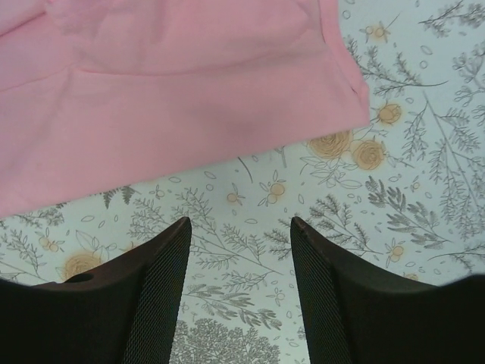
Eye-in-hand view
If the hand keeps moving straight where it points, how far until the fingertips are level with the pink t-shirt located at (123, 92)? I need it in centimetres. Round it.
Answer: 14 centimetres.
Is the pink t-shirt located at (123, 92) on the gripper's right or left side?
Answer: Left, that's it.
